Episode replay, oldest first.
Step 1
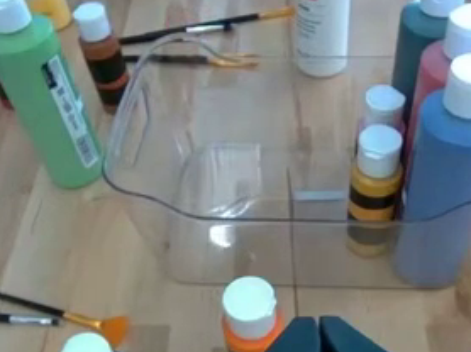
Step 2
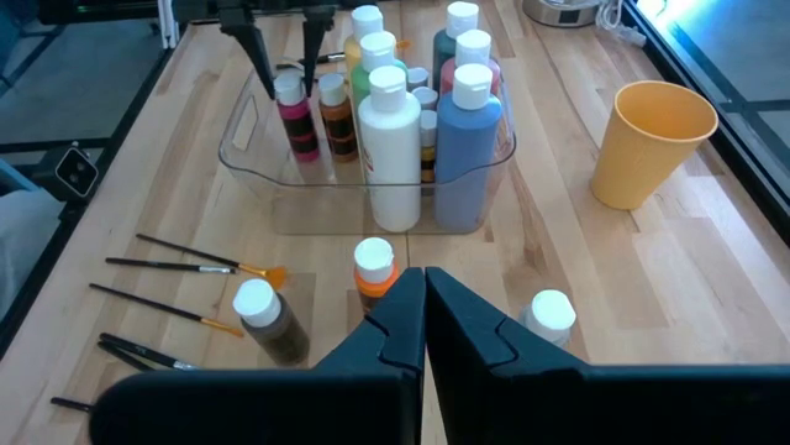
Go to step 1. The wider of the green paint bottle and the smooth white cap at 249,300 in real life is the green paint bottle.
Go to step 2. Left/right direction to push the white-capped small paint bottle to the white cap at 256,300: left.
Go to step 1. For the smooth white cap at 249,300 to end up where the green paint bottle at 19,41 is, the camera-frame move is 0.16 metres left, 0.17 metres up and 0.09 metres forward.
